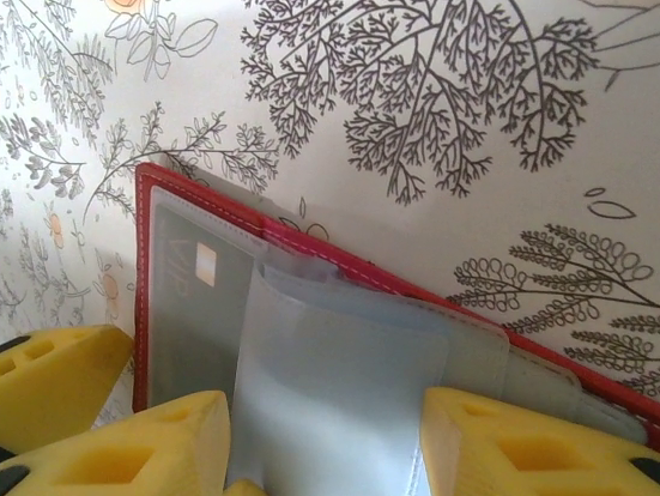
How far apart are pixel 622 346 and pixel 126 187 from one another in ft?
0.525

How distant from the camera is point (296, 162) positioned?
0.113 metres

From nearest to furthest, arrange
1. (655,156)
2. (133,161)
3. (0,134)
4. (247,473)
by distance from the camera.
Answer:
1. (655,156)
2. (247,473)
3. (133,161)
4. (0,134)

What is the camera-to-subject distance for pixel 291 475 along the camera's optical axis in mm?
116

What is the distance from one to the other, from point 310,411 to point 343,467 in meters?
0.015

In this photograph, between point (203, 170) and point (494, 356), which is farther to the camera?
point (203, 170)

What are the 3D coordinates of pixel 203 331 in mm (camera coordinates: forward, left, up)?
(144, 39, -26)

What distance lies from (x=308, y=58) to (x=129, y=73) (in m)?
0.082

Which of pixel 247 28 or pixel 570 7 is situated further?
pixel 247 28

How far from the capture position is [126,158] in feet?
0.548

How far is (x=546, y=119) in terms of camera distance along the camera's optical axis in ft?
0.245

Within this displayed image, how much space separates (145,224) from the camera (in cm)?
15.4

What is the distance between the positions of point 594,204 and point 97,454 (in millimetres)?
85

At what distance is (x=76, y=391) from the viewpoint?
0.590ft

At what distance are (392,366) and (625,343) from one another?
41mm

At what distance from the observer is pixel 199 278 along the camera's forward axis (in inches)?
5.48

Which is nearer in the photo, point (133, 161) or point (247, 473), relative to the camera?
point (247, 473)

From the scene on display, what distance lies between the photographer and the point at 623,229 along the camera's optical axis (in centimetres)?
7.1

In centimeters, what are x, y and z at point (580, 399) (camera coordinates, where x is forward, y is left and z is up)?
(7.9, -4.2, -2.5)

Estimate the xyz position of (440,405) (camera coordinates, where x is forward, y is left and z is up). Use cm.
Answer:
(8.3, -1.9, -2.8)

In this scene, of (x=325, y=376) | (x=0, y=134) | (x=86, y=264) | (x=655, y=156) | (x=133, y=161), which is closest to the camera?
(x=655, y=156)

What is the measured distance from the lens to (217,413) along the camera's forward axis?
85 mm
